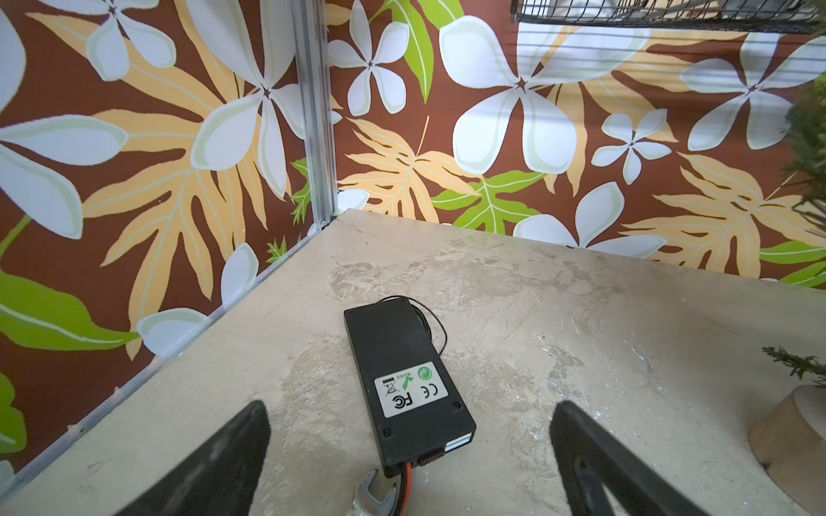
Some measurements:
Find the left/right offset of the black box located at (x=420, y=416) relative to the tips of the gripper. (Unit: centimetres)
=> Right 0.6 cm.
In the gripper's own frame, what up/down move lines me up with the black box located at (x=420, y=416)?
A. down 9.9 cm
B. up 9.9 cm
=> A. down 9.9 cm
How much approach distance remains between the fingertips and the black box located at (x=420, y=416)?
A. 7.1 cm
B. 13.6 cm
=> A. 7.1 cm
